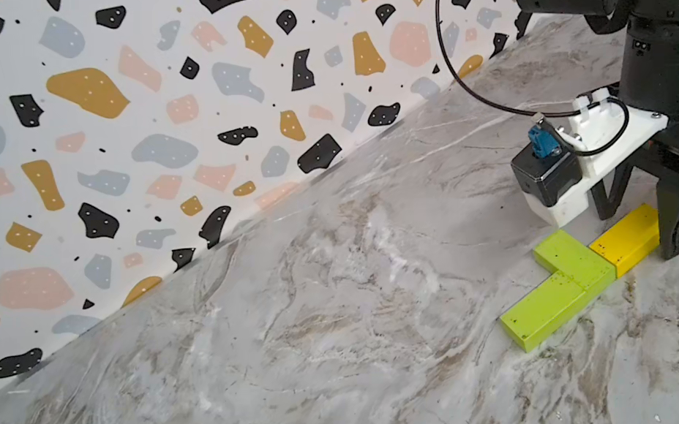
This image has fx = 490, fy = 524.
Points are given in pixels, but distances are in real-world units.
The segment joining the spot at pixel (342,224) and the spot at pixel (406,260) has a length of 0.10 meters.
The segment joining the spot at pixel (42,296) and the spot at pixel (167,260) has a length of 0.12 meters.
The segment joining the spot at pixel (309,184) and the spot at pixel (554,416) has a length of 0.41 meters.
Between the spot at pixel (342,224) and the spot at pixel (167,260), the greater distance from the camera belongs to the spot at pixel (167,260).
In this image, the depth of the spot at pixel (383,20) is roughly 0.60 meters.
In this photo, of the spot at pixel (554,416) and the spot at pixel (42,296), the one closer to the camera is the spot at pixel (554,416).
Of the spot at pixel (309,184) and the spot at pixel (406,260), the one farther from the camera is the spot at pixel (309,184).
